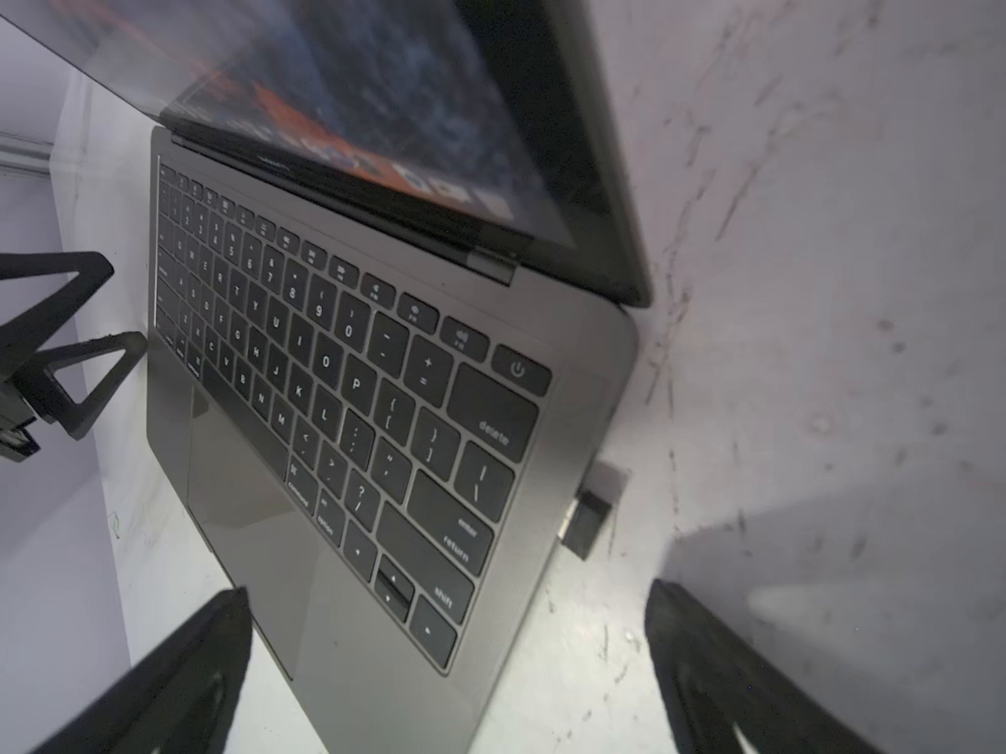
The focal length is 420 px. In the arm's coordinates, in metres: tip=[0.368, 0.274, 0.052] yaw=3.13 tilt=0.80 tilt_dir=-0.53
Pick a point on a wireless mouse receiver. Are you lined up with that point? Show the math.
Wireless mouse receiver: at (587, 516)
Going straight down, the gripper lands at: (515, 557)
Offset right in the image ≈ 0.018 m
Offset up in the image ≈ 0.014 m
Image right, in the arm's axes = (cos(yaw), sin(yaw)) = (cos(3.13), sin(3.13)) = (-1.000, 0.012)
Image up, in the arm's axes = (-sin(yaw), cos(yaw)) = (-0.012, -1.000)
Move = offset right × image right + offset up × image up = 0.018 × (-1.000, 0.012) + 0.014 × (-0.012, -1.000) = (-0.018, -0.014) m
New position = tip + move = (0.368, 0.274) + (-0.018, -0.014) = (0.350, 0.260) m
Distance to move = √((-0.018)² + (-0.014)²) = 0.023 m
Lined up (within 0.02 m)? 0.023 ≥ 0.02, so no
